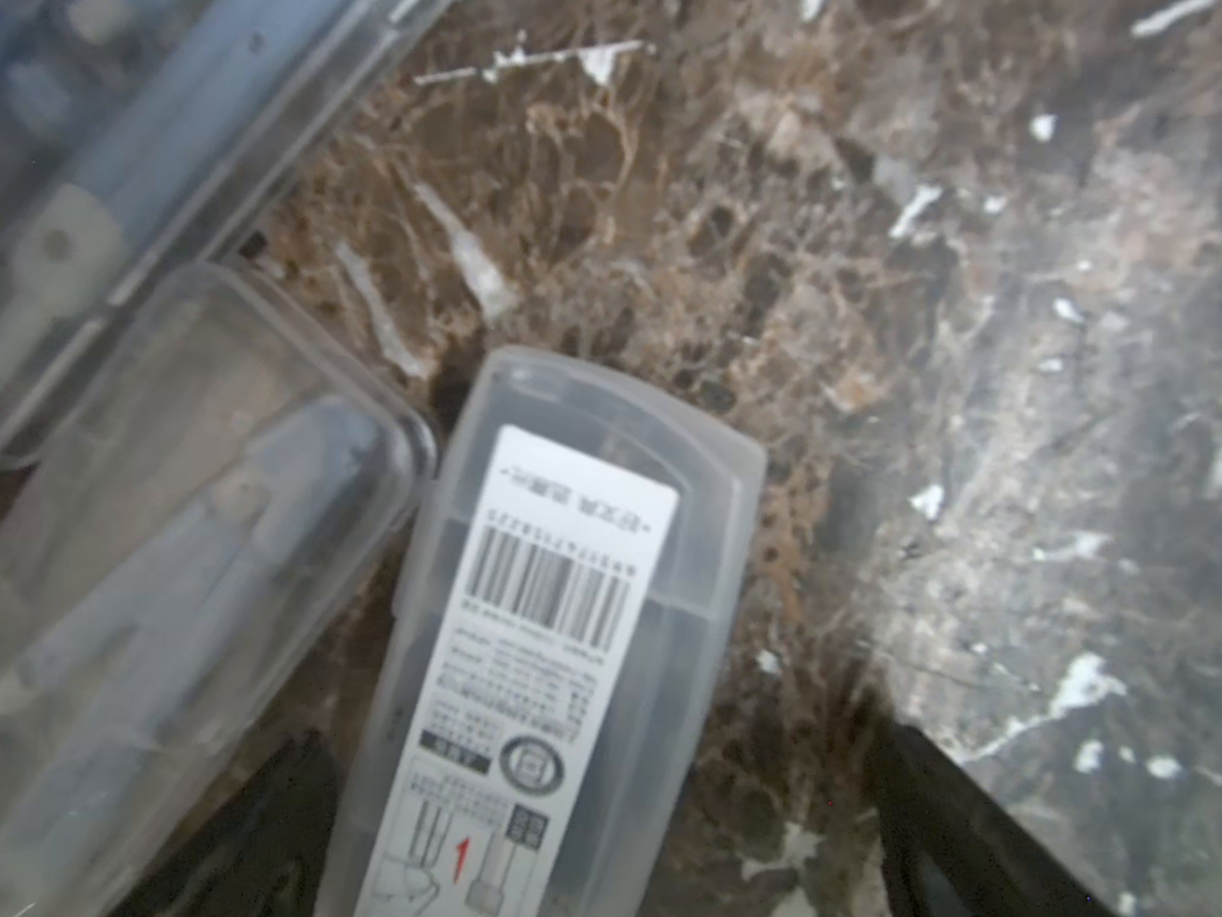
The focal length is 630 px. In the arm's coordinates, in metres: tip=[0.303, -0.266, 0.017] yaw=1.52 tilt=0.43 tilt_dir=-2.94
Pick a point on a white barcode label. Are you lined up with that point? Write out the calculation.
White barcode label: pixel (557, 616)
Where the gripper would land: (604, 763)
Offset right in the picture: about -0.004 m
Offset up in the picture: about 0.026 m
Picture right, in the arm's axes = (cos(yaw), sin(yaw)) = (cos(1.52), sin(1.52)) = (0.051, 0.999)
Picture up, in the arm's axes = (-sin(yaw), cos(yaw)) = (-0.999, 0.051)
Move = offset right * picture right + offset up * picture up = -0.004 * (0.051, 0.999) + 0.026 * (-0.999, 0.051) = (-0.026, -0.003) m
New position = tip + move = (0.303, -0.266) + (-0.026, -0.003) = (0.277, -0.269) m
Distance to move = sqrt((-0.026)^2 + (-0.003)^2) = 0.026 m
Lined up (within 0.02 m)? 0.026 >= 0.02, so no
